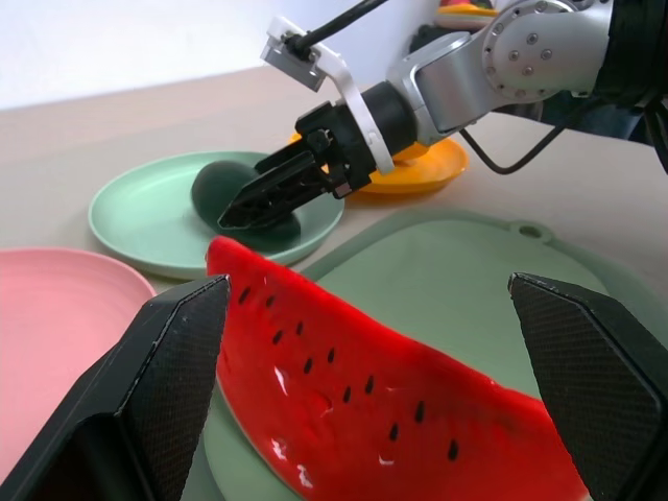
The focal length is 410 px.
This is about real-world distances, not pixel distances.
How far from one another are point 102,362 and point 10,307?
0.737 feet

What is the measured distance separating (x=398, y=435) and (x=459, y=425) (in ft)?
0.070

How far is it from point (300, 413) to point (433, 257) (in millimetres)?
180

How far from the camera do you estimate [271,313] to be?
157mm

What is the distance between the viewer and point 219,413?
18.2 centimetres

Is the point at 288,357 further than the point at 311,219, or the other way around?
the point at 311,219

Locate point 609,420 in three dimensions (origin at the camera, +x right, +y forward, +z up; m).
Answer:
(0.045, 0.066, -0.027)

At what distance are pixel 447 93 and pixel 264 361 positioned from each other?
210 mm

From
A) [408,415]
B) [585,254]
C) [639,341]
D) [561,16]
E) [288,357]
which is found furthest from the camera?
[585,254]

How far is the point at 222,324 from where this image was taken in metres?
0.097

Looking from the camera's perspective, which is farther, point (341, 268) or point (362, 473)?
point (341, 268)

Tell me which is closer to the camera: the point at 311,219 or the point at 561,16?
the point at 561,16

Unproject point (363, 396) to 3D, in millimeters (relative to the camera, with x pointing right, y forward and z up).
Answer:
(10, 135, -47)

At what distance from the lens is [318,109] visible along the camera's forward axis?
27.8 centimetres

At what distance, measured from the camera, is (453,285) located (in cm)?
27.4

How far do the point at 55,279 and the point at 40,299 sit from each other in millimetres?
15

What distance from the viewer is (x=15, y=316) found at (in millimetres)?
227

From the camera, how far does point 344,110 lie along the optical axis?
27.1cm

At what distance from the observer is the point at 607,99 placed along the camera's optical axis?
10.11 inches

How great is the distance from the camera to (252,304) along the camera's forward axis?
16.1 centimetres

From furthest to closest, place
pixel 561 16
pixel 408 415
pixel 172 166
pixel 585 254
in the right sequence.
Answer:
pixel 172 166
pixel 585 254
pixel 561 16
pixel 408 415

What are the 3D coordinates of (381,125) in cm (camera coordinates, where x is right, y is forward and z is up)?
(3.1, 27.4, 8.5)

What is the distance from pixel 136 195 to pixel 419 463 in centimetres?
32.3
